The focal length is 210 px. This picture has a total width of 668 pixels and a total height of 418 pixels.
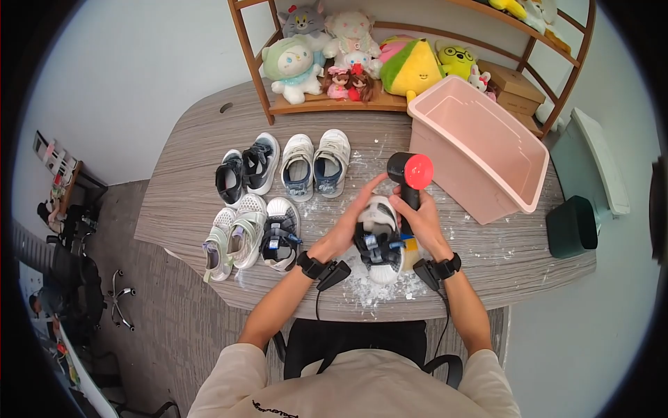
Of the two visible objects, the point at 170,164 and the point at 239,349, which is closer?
the point at 239,349

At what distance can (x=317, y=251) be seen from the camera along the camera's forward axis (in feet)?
1.152

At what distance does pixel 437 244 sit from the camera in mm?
351

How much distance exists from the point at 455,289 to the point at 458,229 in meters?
0.164

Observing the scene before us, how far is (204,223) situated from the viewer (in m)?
0.492

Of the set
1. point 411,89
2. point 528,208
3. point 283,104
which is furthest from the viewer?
point 283,104

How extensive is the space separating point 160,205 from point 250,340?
57.1 centimetres

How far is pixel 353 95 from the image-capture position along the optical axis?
1.773 feet

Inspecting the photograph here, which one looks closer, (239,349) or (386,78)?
(239,349)

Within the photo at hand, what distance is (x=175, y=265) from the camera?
1213 mm

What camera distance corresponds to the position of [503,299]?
37.6 centimetres

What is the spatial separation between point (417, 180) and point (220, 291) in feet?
1.623

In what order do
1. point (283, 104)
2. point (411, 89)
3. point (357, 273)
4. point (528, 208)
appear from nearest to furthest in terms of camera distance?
point (528, 208) → point (357, 273) → point (411, 89) → point (283, 104)

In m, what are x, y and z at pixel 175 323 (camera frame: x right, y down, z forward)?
(-1.209, 0.827, 1.048)

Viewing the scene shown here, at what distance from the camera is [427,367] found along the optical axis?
500mm

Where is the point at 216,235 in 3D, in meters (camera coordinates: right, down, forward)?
(-0.277, 0.056, 0.421)

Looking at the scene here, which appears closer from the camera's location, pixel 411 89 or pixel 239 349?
pixel 239 349

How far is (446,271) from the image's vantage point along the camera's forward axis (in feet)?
1.155

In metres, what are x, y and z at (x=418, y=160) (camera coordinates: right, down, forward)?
(0.130, -0.082, 0.332)

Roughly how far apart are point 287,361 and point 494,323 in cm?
124.0

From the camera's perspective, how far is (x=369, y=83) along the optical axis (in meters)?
0.495

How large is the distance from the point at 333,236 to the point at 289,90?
454 millimetres

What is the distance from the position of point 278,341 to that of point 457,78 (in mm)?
902
